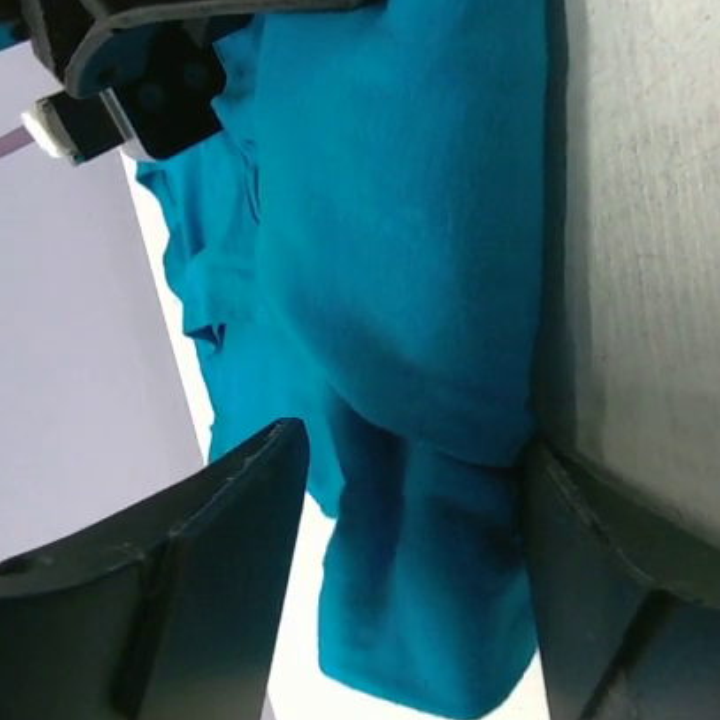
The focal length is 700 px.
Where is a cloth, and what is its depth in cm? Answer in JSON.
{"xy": [354, 257], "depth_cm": 12.2}
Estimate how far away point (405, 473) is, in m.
0.138
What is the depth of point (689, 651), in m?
0.050
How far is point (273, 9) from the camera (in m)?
0.130
